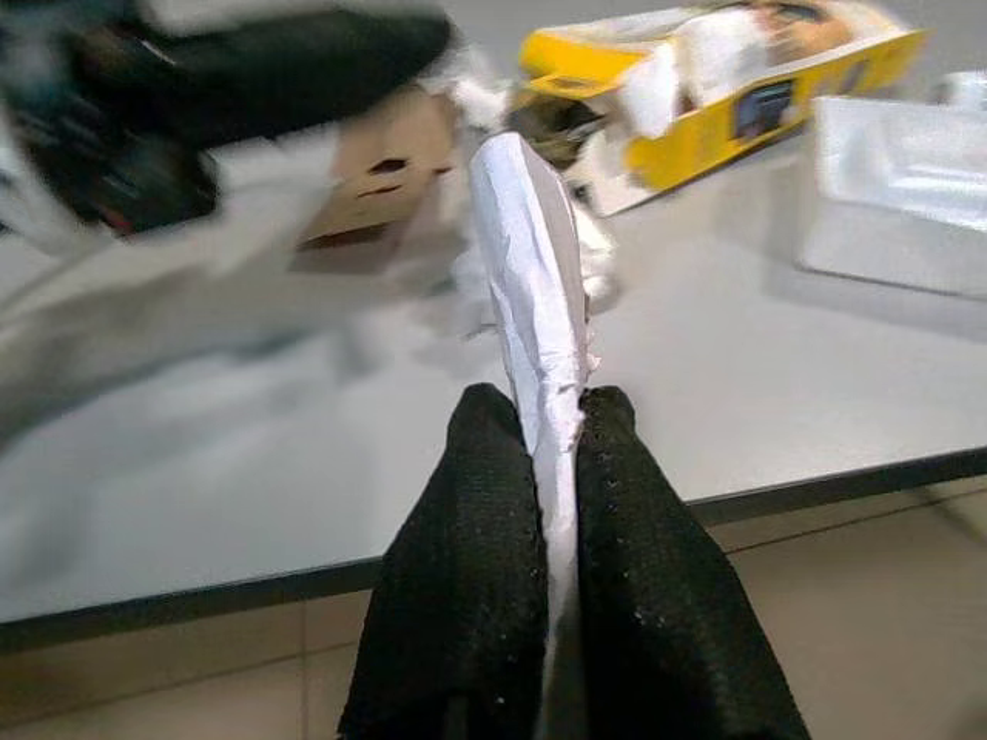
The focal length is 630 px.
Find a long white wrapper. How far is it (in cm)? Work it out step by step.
Pixel: (526, 224)
Endpoints: (515, 134), (581, 683)
Size in pixels = √((581 − 515)² + (683 − 134)²) = 553 px
True size ≈ 7.3 cm
Depth = focal length × true size ÷ size in pixels = 630 × 7.3 ÷ 553 = 8.3 cm
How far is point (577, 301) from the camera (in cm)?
8.8
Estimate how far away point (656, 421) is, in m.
0.191
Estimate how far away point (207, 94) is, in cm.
13.3
